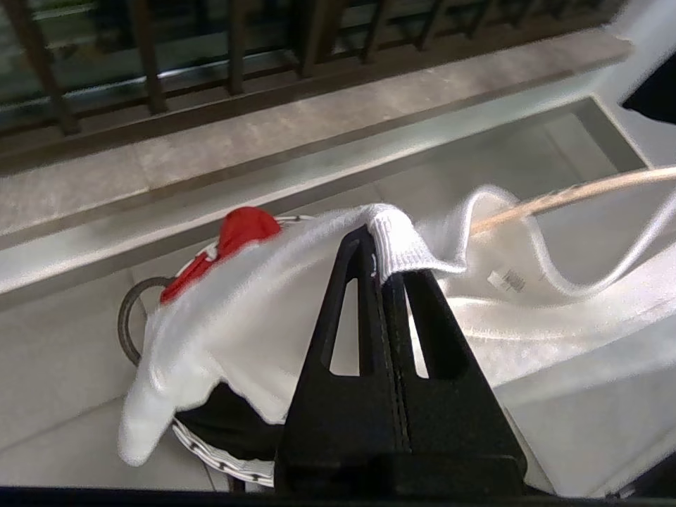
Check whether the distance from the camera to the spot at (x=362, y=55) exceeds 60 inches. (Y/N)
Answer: N
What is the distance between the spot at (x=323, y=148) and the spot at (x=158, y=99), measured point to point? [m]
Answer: 0.300 metres
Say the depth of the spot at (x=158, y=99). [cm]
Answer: 69.9 centimetres
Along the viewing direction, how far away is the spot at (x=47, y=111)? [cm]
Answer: 66.0 centimetres
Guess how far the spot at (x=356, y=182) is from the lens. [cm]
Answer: 111.5 centimetres
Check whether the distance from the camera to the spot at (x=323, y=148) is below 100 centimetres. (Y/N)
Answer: Y
